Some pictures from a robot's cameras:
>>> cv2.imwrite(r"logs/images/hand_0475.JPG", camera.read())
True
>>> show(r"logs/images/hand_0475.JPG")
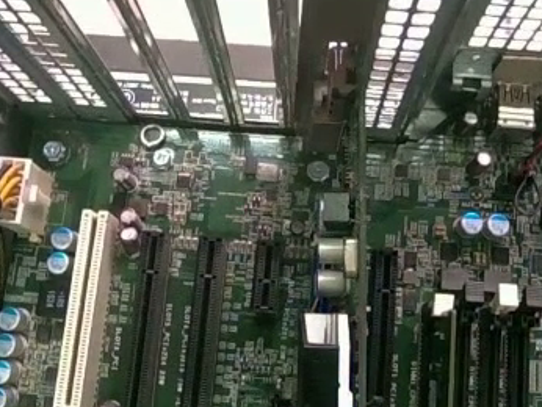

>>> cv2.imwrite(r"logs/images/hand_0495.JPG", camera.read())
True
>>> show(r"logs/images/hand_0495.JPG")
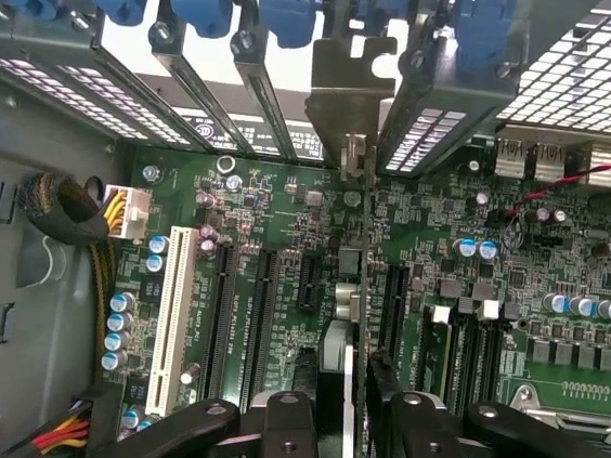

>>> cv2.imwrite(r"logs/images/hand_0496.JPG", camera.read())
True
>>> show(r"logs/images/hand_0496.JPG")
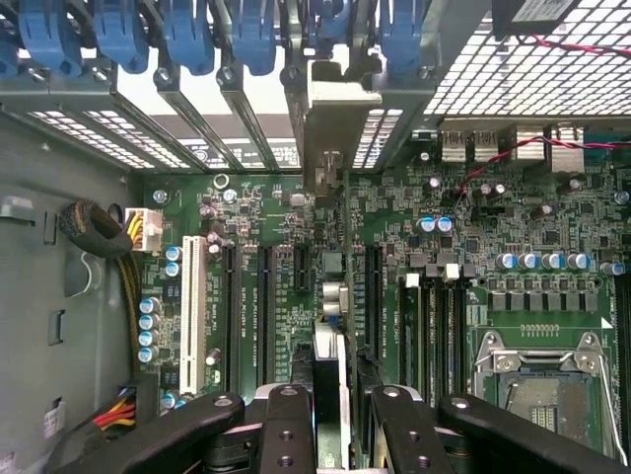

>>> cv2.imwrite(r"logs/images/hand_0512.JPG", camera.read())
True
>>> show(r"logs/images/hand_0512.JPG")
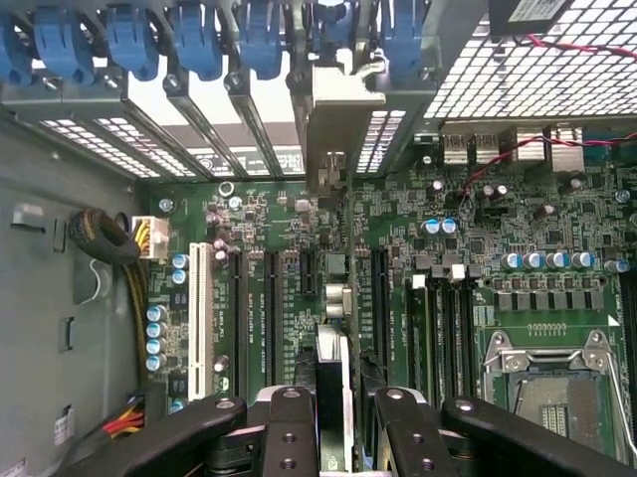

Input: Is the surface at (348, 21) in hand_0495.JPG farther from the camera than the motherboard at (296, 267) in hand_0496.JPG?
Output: no
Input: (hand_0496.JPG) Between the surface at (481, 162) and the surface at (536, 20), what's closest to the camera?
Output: the surface at (536, 20)
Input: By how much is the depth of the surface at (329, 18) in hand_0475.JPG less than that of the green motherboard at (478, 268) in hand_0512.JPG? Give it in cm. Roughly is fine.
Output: 6 centimetres
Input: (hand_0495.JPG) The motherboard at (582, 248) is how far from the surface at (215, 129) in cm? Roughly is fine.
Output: approximately 18 centimetres
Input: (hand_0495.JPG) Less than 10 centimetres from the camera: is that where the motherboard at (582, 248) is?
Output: no
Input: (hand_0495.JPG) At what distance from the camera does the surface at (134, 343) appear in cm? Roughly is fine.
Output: approximately 21 centimetres
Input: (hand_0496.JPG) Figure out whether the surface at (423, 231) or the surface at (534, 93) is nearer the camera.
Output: the surface at (534, 93)
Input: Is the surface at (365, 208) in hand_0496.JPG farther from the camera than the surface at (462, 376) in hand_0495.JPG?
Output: yes
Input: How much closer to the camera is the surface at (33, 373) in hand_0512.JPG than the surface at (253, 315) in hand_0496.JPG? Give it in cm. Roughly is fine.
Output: 7 centimetres
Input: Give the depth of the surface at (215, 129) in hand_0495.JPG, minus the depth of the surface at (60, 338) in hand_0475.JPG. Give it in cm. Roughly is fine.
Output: -5 centimetres
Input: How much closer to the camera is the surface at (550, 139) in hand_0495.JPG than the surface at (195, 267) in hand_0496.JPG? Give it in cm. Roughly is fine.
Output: 4 centimetres
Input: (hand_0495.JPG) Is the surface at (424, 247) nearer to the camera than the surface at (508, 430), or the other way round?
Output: the surface at (508, 430)
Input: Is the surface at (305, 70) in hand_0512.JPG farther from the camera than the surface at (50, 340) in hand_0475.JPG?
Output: no
